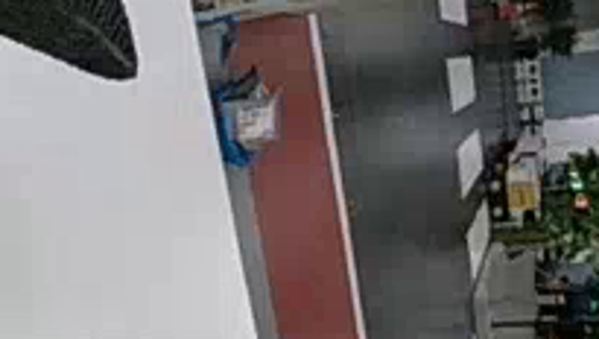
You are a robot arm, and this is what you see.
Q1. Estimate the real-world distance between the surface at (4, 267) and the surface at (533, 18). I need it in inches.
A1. ~556.8 in

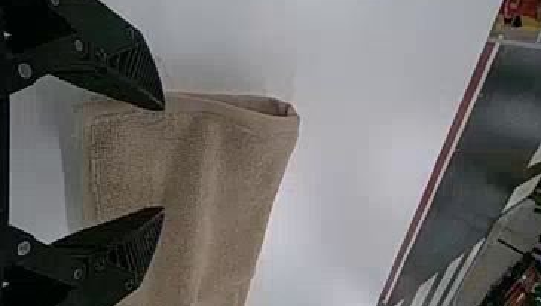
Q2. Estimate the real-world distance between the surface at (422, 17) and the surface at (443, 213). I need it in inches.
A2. ~149.3 in

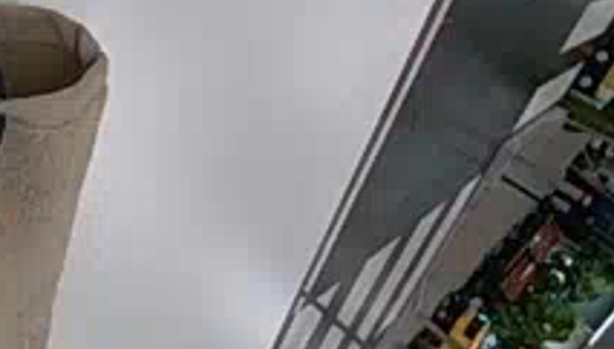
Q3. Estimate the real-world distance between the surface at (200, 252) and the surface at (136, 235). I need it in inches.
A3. ~4.0 in

